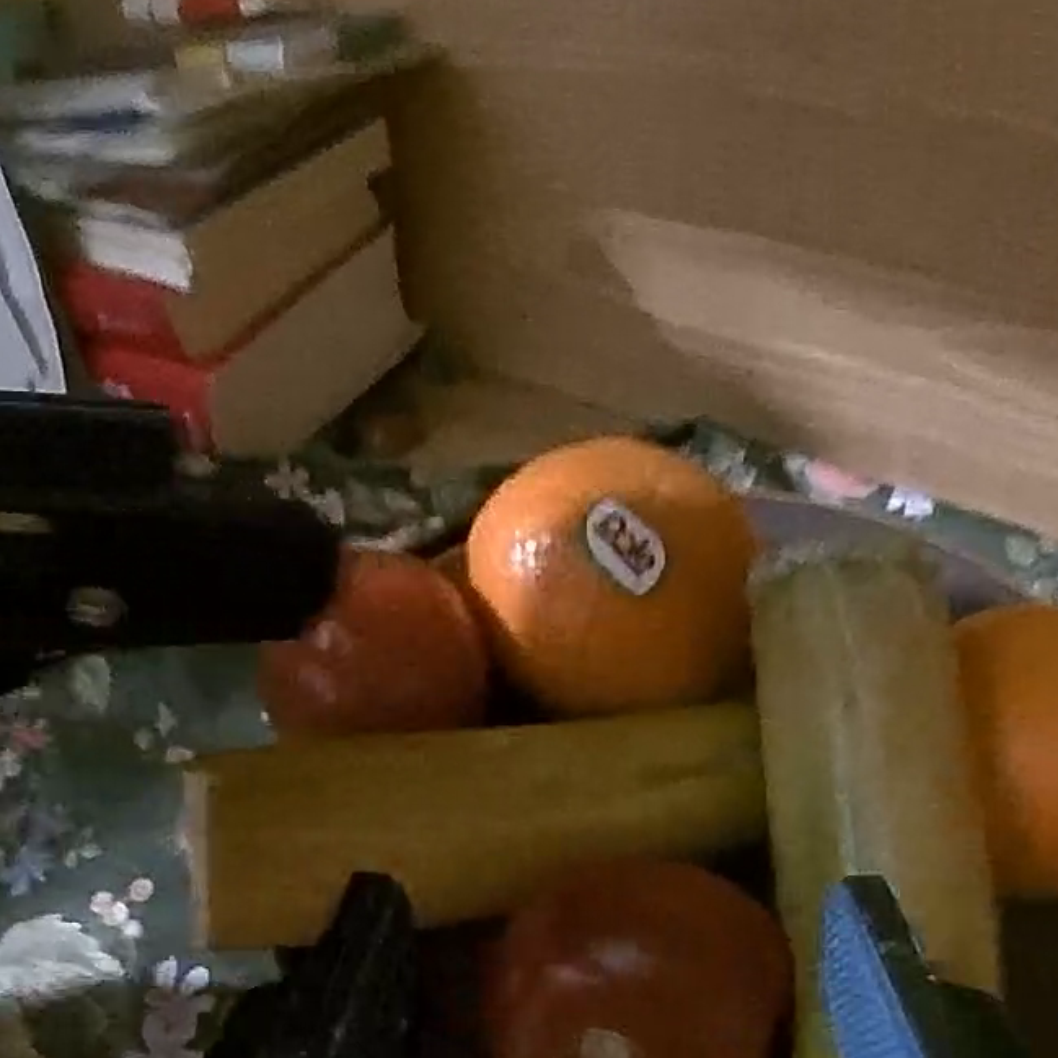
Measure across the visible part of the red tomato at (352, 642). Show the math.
True size ≈ 4.1 cm
Endpoints: (263, 647), (479, 635)
Apparent size = √((479 - 263)² + (647 - 635)²) = 216 px
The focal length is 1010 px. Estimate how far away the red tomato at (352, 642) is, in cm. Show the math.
Distance = focal length × true size / apparent size = 1010 × 4.1 / 216 = 19.2 cm
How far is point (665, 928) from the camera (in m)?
0.141
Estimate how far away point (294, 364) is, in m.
0.304
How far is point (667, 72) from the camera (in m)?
0.250
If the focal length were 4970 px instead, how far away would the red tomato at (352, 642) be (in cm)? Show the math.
Distance = focal length × true size / apparent size = 4970 × 4.1 / 216 = 94.3 cm
